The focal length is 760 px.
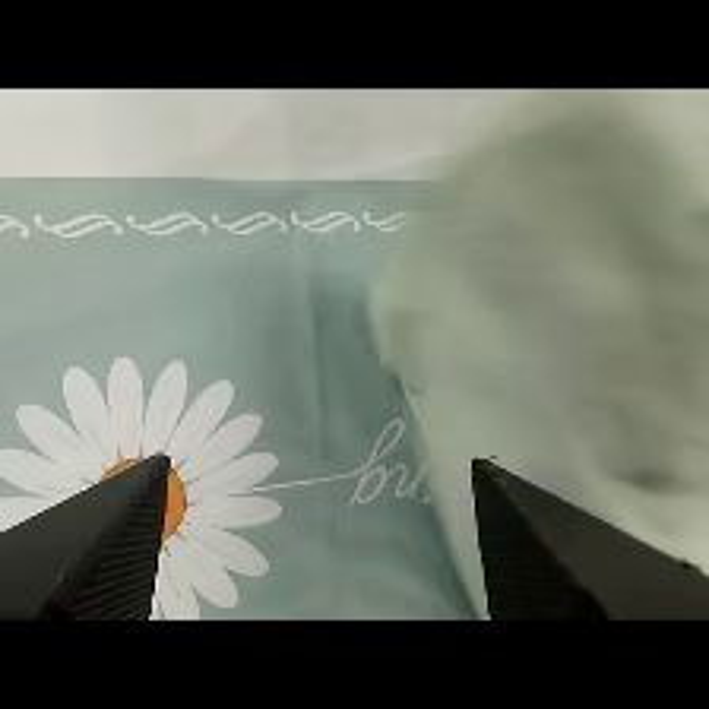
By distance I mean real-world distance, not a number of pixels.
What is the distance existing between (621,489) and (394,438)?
0.141 m

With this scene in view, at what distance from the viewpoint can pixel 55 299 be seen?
11.57 inches

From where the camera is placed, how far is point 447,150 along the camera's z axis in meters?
0.360

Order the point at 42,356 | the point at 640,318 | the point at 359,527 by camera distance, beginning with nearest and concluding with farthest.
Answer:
the point at 42,356 < the point at 359,527 < the point at 640,318

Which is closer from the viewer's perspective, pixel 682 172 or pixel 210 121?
pixel 210 121

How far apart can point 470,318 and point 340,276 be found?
0.070 meters

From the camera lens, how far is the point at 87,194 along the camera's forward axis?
298 millimetres

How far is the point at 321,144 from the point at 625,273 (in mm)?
180

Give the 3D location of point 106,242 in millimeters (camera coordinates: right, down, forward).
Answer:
(-89, -50, 301)

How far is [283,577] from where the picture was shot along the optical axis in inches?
13.01

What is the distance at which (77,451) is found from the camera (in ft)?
0.975

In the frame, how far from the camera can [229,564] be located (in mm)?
321

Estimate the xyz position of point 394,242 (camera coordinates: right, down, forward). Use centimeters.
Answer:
(2.9, -5.8, 35.0)

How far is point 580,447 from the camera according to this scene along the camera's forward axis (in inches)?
15.47

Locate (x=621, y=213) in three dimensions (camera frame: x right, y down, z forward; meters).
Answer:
(0.154, -0.081, 0.401)

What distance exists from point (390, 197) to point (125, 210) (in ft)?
0.393

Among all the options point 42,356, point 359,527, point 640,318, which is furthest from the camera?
point 640,318

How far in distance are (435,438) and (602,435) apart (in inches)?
4.00

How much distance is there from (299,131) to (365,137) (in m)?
0.032

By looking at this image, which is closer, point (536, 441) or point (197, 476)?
point (197, 476)

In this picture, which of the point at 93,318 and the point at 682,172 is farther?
the point at 682,172

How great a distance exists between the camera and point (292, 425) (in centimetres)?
33.1

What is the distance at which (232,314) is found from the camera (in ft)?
1.053
